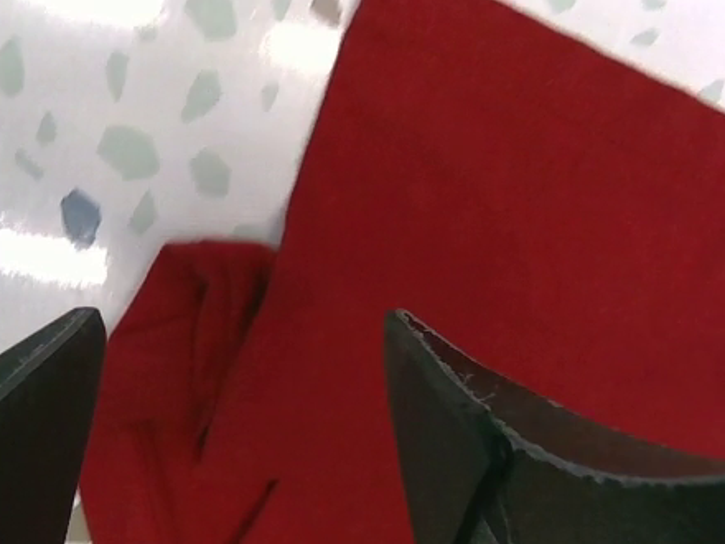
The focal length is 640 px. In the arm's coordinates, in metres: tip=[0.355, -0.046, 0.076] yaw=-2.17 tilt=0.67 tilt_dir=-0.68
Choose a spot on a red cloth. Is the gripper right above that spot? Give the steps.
Red cloth: pixel (585, 226)
Spot straight below the gripper: (235, 257)
Offset right in the picture ≈ 0.121 m
Offset up in the picture ≈ 0.009 m
Picture right, in the arm's axes = (cos(yaw), sin(yaw)) = (cos(-2.17), sin(-2.17)) = (-0.564, -0.826)
Picture up, in the arm's axes = (-sin(yaw), cos(yaw)) = (0.826, -0.564)
Move = offset right * picture right + offset up * picture up = 0.121 * (-0.564, -0.826) + 0.009 * (0.826, -0.564) = (-0.061, -0.105) m
New position = tip + move = (0.355, -0.046) + (-0.061, -0.105) = (0.294, -0.151) m
Length of the move = sqrt((-0.061)^2 + (-0.105)^2) = 0.121 m
Lined up (within 0.02 m)? 0.121 >= 0.02, so no
